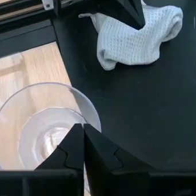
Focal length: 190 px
When the spot at (190, 33) and the spot at (40, 69) are compared by camera distance, the farther is the spot at (190, 33).
From where the picture was taken, the spot at (3, 93) is about 21.5 cm away.
The picture puts the spot at (190, 27) at a depth of 45.4 cm.
Going straight from the spot at (114, 36) to the spot at (190, 33) covers 18.1 cm.
In this image, the depth of the spot at (84, 144) is roughly 8.5 cm.
